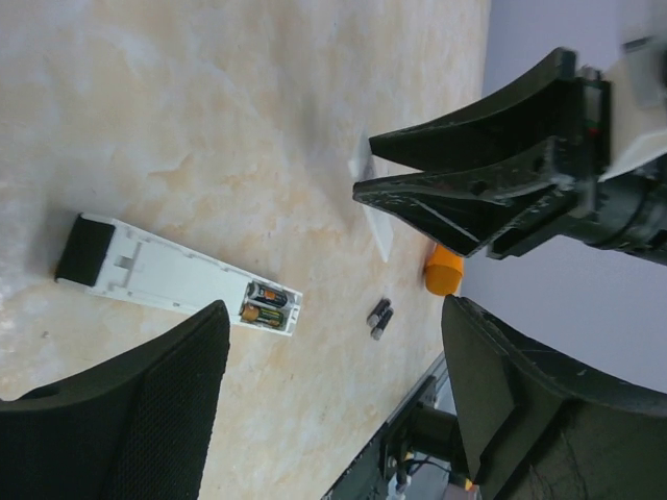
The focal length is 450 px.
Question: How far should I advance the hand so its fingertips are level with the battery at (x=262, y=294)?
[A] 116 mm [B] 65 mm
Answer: [B]

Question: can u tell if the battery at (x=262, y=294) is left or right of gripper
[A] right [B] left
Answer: [B]

